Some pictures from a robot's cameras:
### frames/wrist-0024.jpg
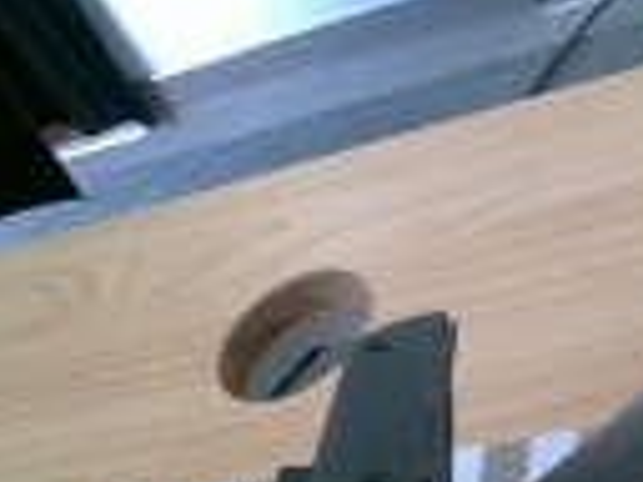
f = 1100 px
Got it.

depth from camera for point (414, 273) 30.6 cm
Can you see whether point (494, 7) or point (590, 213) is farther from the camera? Point (494, 7)
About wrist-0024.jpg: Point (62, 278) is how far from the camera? 40.8 cm
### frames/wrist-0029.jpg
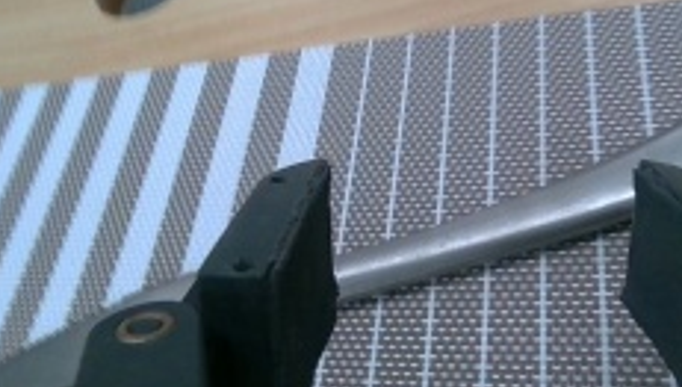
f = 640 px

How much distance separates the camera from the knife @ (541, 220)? 14.1 cm
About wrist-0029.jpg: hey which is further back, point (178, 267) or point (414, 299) Point (178, 267)
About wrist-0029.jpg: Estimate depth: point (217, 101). 20.8 cm
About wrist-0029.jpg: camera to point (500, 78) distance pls 16.9 cm
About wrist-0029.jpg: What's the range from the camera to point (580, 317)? 13.3 cm
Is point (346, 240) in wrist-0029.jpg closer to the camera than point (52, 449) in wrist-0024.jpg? Yes
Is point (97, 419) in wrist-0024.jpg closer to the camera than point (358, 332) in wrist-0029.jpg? No
